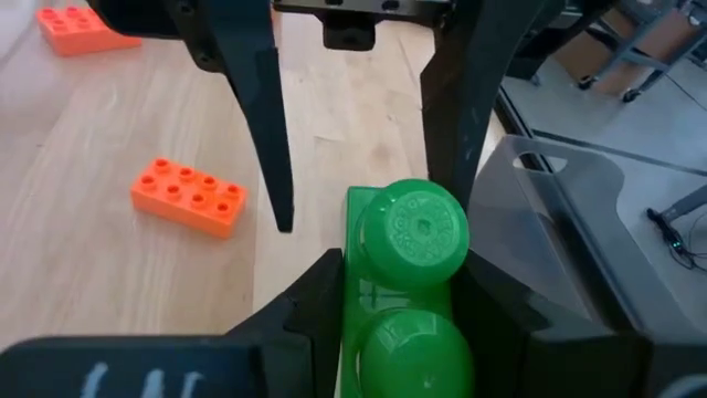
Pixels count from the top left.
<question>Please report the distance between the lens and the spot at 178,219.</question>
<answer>about 23.0 centimeters</answer>
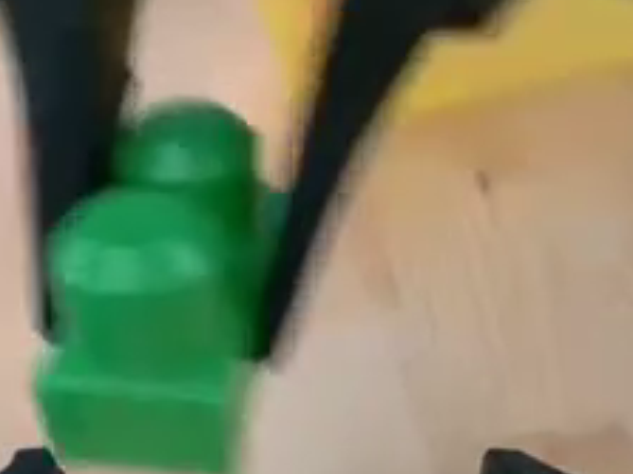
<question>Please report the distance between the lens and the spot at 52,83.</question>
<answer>about 14.6 centimeters</answer>
